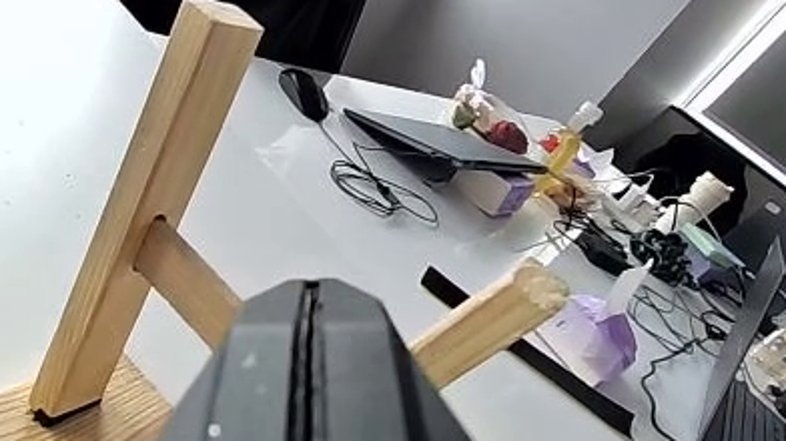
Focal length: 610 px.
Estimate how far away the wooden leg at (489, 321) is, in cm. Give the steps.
True span ≈ 2.1 cm
Edges: (473, 296), (506, 346)
Apparent span = √((506 - 473)² + (346 - 296)²) = 60 px
Depth = focal length · true span / apparent span = 610 · 2.1 / 60 = 21.4 cm
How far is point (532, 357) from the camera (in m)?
0.691
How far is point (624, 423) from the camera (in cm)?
69.1
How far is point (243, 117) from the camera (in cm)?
75.9
